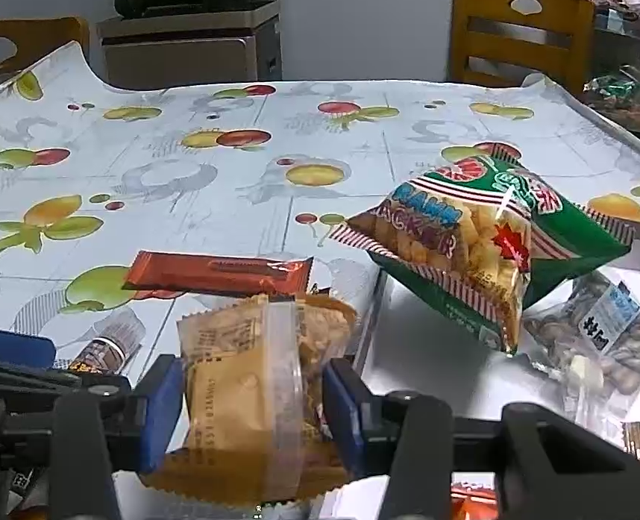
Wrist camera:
Of pixel (289, 395) and pixel (356, 69), the one nearer the lens is pixel (289, 395).
Seen from the camera, pixel (454, 57) lies at a depth of 1.48 m.
Given pixel (477, 5) and pixel (275, 340), the farther one from the lens is pixel (477, 5).
The direct distance between pixel (289, 395) and pixel (454, 57) works out to 1.54 m.
